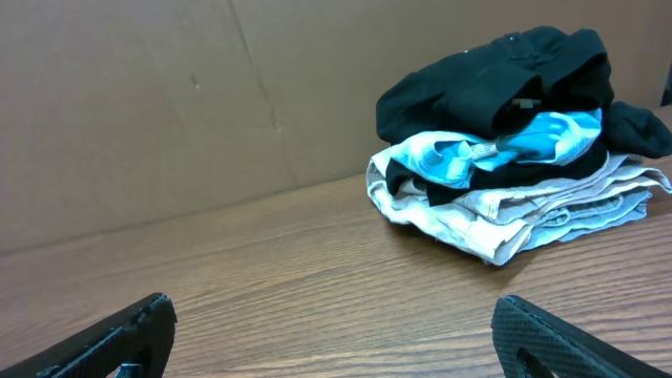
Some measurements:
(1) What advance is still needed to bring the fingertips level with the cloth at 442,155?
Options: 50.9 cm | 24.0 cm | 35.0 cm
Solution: 24.0 cm
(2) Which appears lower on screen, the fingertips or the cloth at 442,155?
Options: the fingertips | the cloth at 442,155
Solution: the fingertips
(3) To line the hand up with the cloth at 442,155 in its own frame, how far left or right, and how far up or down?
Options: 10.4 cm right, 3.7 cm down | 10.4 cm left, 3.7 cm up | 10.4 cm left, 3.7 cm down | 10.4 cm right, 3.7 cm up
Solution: 10.4 cm right, 3.7 cm down
